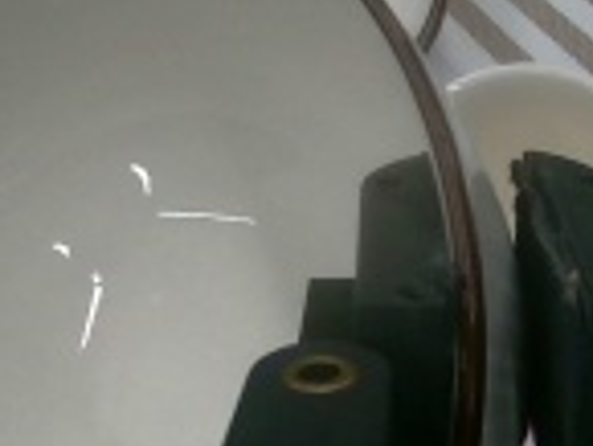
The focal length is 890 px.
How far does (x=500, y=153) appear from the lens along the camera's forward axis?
24.7 cm

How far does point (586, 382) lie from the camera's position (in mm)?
72

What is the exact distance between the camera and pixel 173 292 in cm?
15.1

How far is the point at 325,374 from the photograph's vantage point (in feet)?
0.23

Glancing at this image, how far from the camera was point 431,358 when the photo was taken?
7.3cm

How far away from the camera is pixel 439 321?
2.85 inches

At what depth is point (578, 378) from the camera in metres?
0.07

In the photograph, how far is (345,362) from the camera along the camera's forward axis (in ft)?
0.23
